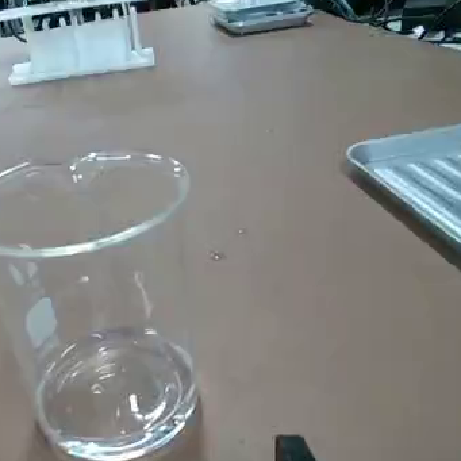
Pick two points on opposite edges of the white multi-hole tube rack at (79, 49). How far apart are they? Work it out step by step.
Actual span ≈ 10.0 cm
Opposite edges: (68, 1), (79, 74)
Apparent span = sqrt((79 - 68)^2 + (74 - 1)^2) = 74 px
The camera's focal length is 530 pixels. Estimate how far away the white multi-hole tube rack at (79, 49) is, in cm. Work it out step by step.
Distance = focal length * actual span / apparent span = 530 * 10.0 / 74 = 71.6 cm
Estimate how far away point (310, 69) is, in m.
0.647
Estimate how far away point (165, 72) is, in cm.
73.4
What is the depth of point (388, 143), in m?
0.386
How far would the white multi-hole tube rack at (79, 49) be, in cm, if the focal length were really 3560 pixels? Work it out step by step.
Distance = focal length * actual span / apparent span = 3560 * 10.0 / 74 = 481.1 cm
